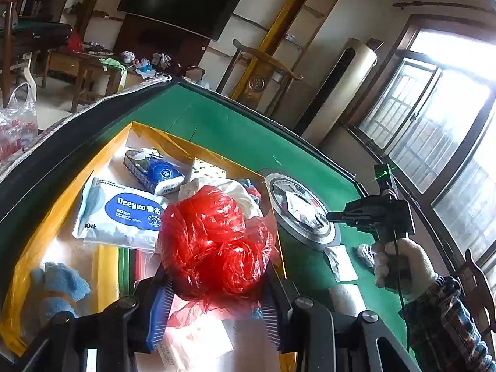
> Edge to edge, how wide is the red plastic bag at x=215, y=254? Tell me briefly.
I'd say 5.1 centimeters.
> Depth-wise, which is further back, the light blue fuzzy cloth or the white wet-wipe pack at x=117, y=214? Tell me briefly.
The white wet-wipe pack is the farther one.
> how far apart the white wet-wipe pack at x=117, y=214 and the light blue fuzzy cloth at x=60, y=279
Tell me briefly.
My estimate is 8.9 centimeters.
